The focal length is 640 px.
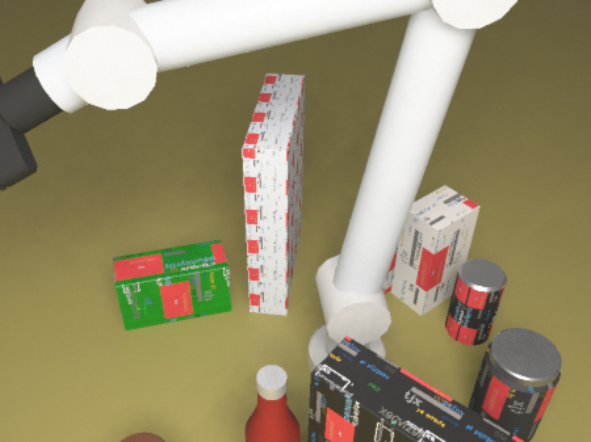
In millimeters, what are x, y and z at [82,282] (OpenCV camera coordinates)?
(-357, 103, 1049)

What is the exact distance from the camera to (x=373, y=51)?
1745 mm

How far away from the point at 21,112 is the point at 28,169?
55 millimetres

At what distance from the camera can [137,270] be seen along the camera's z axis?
934 mm

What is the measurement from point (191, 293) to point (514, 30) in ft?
4.458

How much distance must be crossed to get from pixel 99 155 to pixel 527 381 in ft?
3.165

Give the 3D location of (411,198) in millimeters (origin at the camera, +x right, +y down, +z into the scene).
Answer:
(129, -25, 719)

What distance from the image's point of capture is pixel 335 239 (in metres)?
1.144

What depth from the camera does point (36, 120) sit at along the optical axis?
606 millimetres

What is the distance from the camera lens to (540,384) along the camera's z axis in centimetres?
75.1

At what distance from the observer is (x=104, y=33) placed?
1.791ft

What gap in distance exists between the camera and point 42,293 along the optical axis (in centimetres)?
102.9

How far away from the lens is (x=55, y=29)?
1.856 meters

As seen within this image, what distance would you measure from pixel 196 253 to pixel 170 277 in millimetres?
61
